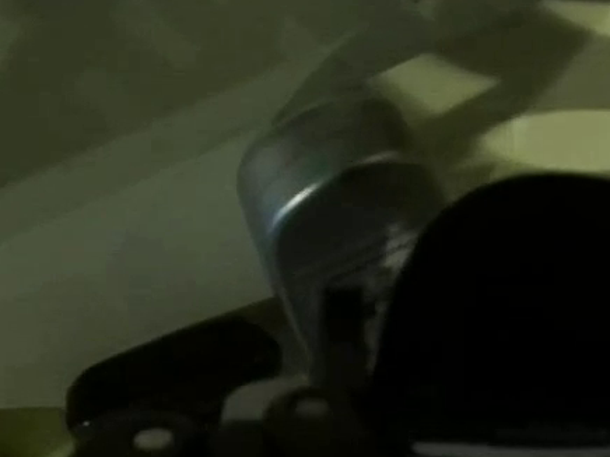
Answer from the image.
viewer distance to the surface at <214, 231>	0.23 metres.
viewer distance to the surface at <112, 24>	0.53 metres.
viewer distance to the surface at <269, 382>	0.27 metres.
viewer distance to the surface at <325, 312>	0.15 metres.
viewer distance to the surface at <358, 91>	0.19 metres.
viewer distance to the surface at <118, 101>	0.51 metres.
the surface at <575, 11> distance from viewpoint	0.21 metres.
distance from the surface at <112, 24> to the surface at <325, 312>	0.41 metres.
